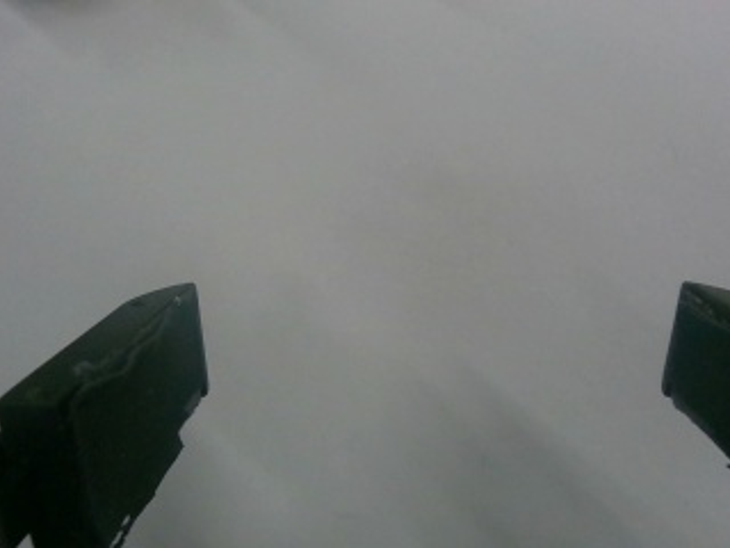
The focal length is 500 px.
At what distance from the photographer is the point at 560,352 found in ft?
0.480

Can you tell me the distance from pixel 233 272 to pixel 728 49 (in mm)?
240

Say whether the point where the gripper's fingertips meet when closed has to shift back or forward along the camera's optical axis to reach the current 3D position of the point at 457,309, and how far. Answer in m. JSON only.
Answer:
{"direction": "forward", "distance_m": 0.043}

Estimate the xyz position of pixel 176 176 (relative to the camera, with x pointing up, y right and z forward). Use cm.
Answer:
(3.7, -7.2, 19.4)

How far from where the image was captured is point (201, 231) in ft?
0.588

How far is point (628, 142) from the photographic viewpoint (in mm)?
188

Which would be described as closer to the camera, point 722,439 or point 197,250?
point 722,439

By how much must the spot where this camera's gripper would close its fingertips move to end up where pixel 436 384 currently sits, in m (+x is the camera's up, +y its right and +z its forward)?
(-0.024, 0.006, 0.034)

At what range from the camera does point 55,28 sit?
0.248m

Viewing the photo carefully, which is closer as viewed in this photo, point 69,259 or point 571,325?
point 571,325

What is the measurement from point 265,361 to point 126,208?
8.4 cm

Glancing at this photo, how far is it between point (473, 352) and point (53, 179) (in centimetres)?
17.1

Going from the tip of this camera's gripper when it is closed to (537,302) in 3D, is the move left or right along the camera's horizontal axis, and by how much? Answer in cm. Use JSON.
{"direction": "right", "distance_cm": 4.0}

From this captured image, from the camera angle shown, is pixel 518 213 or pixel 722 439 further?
pixel 518 213

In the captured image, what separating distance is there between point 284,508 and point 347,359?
4.4 centimetres

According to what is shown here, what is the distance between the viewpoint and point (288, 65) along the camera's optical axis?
226mm

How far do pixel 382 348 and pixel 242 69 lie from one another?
0.488 feet

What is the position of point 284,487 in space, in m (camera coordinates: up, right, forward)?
(-0.056, -0.021, 0.132)

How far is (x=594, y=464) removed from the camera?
12.7 centimetres

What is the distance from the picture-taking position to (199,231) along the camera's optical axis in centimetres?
17.9

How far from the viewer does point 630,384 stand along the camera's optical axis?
0.137 metres

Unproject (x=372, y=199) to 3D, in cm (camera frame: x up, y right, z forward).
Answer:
(2.7, 0.3, 18.2)

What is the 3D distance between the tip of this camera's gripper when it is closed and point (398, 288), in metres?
0.051

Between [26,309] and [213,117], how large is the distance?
0.100 metres

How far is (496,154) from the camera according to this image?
7.47 inches

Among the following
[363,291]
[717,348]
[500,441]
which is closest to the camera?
[717,348]

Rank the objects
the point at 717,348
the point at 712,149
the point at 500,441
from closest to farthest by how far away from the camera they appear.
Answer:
the point at 717,348, the point at 500,441, the point at 712,149
